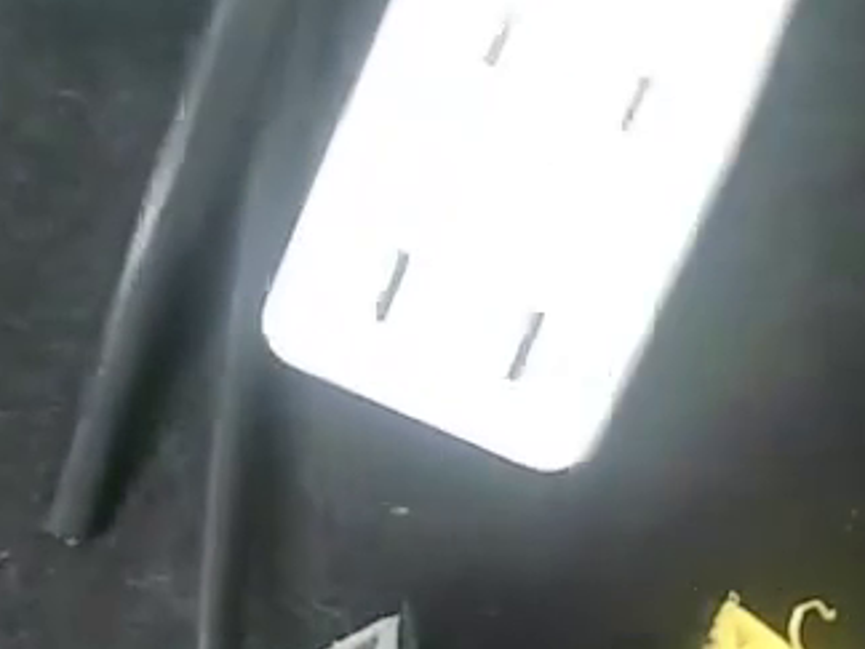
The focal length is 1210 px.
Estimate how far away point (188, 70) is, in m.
0.117
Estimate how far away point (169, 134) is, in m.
0.108
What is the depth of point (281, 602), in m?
0.127
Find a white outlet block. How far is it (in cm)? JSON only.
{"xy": [529, 161], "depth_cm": 9.8}
